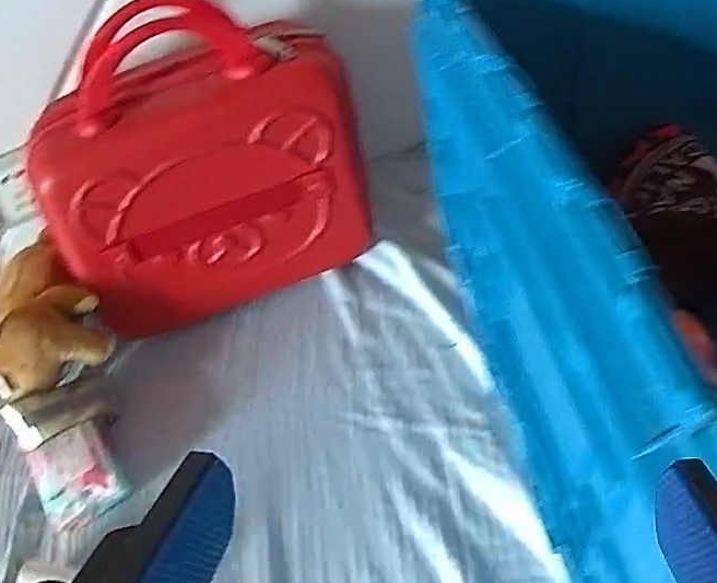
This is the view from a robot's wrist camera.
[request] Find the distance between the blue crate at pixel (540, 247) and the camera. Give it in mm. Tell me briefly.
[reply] Close to 281 mm.
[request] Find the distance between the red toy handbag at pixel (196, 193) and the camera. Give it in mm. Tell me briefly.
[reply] Close to 551 mm.
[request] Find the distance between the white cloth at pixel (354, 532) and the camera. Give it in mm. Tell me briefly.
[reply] Close to 498 mm.
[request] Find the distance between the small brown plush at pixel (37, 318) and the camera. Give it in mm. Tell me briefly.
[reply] Close to 535 mm.
